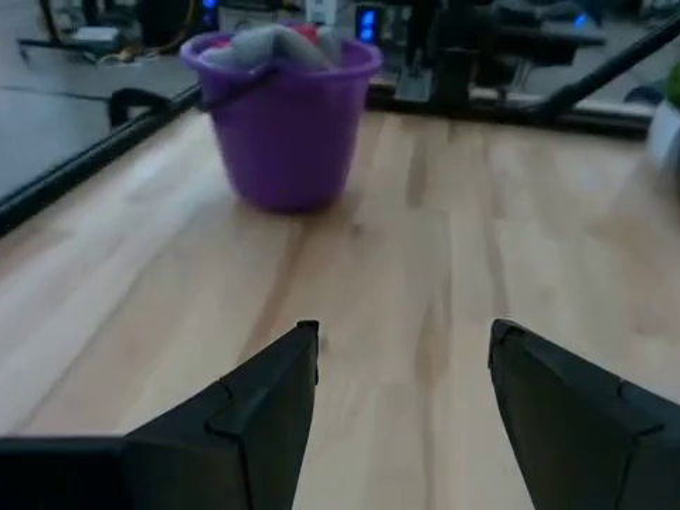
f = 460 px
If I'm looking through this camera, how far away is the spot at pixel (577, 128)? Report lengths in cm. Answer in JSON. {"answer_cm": 63.5}
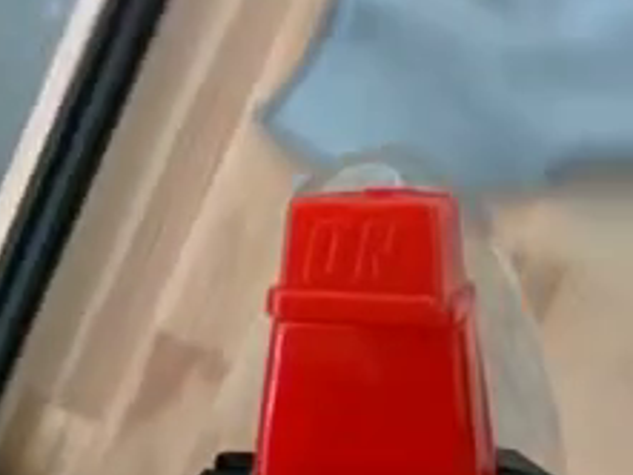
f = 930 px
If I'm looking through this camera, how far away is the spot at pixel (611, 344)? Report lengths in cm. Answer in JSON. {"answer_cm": 37.2}
